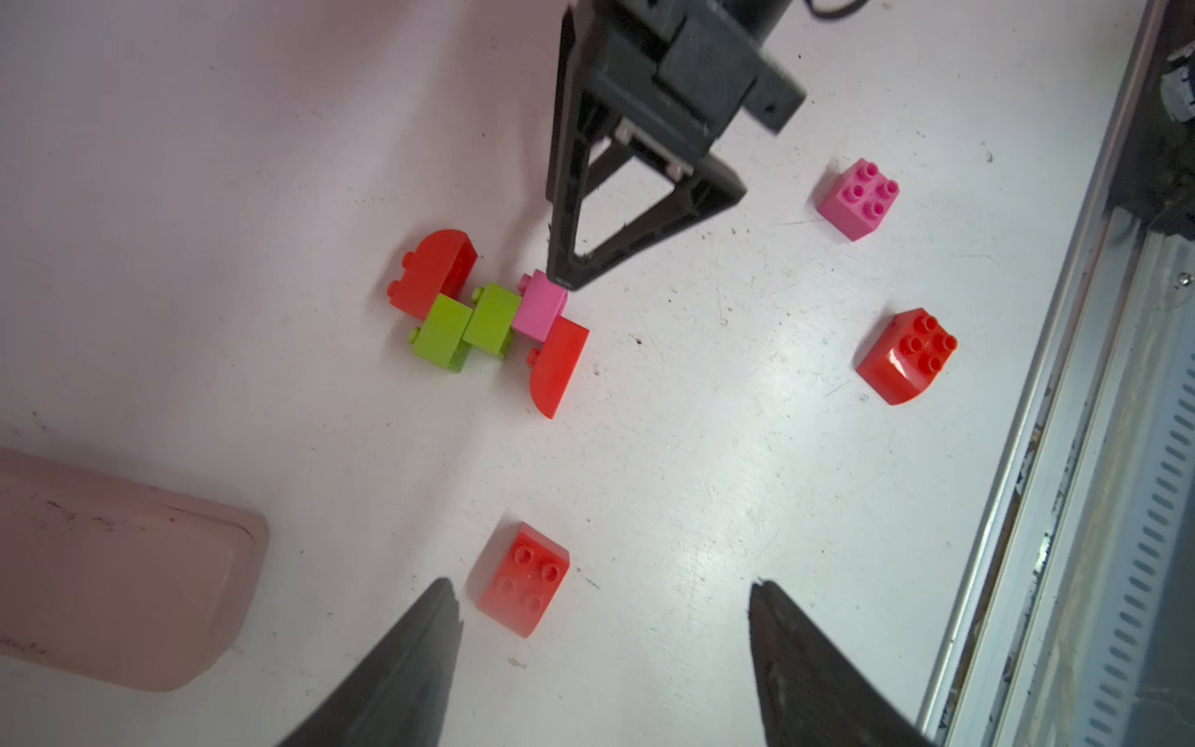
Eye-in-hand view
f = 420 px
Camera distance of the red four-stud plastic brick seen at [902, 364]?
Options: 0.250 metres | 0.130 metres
0.250 metres
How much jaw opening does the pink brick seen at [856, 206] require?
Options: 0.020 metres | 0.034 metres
0.034 metres
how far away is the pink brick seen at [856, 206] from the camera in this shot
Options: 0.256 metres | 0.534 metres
0.256 metres
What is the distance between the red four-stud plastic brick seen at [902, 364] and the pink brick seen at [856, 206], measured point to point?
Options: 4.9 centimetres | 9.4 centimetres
9.4 centimetres
